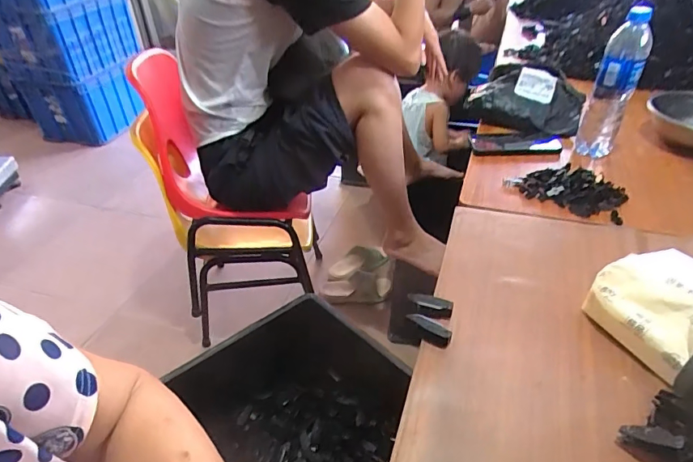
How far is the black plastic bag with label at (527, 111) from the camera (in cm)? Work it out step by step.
Opposite edges: (466, 99), (579, 125)
Physical size ≈ 24.8 cm
Apparent size = √((579 - 466)² + (125 - 99)²) = 116 px
Focal length ≈ 450 px
Distance from the camera = focal length · physical size / apparent size = 450 · 24.8 / 116 = 96.2 cm
